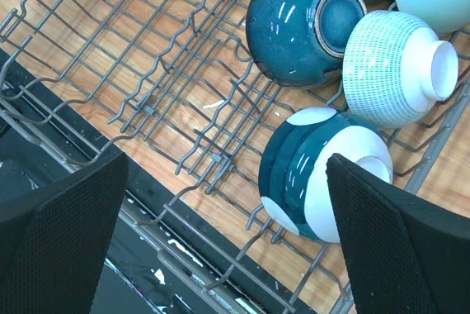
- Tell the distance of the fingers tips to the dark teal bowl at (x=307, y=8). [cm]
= 19.4
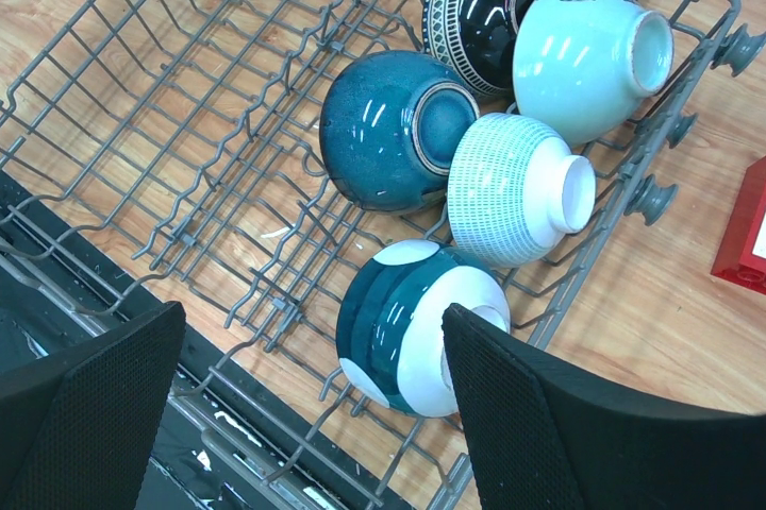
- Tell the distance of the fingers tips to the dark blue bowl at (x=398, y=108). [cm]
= 18.4
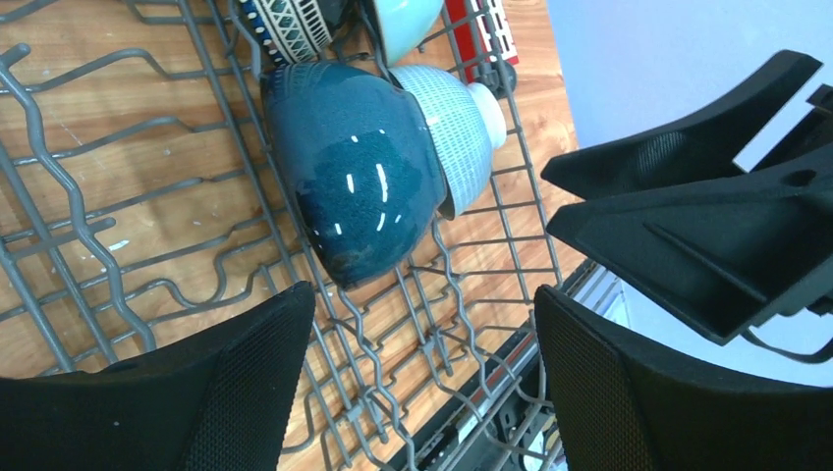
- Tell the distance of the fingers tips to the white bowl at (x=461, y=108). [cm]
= 14.3
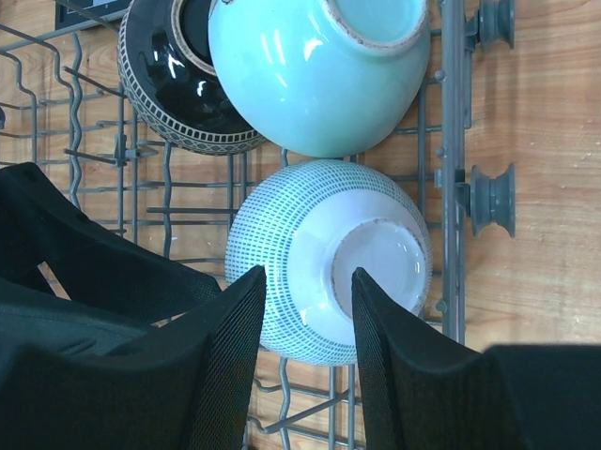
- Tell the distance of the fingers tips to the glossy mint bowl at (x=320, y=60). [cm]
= 9.0
